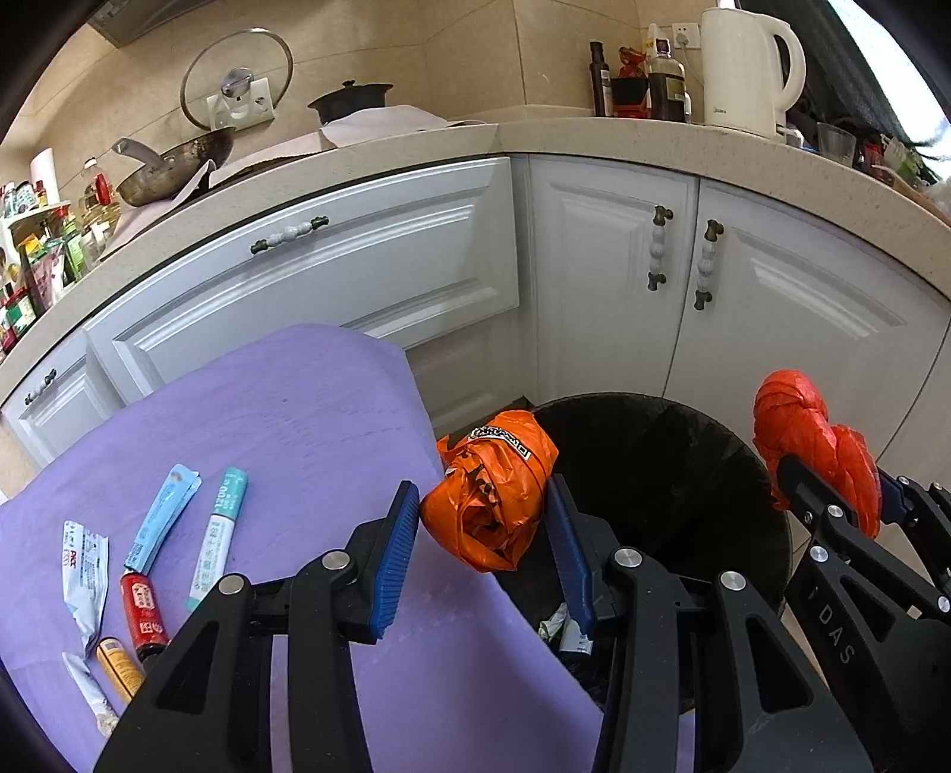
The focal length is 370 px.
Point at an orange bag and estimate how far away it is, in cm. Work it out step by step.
Pixel: (490, 493)
Endpoints: (444, 475), (543, 502)
Span in pixels = √((543 − 444)² + (502 − 475)²) = 103 px
True span ≈ 3.1 cm
Distance = focal length × true span ÷ span in pixels = 370 × 3.1 ÷ 103 = 11.1 cm
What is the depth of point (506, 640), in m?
0.12
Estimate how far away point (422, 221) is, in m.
0.54
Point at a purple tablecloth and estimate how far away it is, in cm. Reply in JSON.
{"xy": [285, 416], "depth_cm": 23.0}
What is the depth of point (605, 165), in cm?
42.1
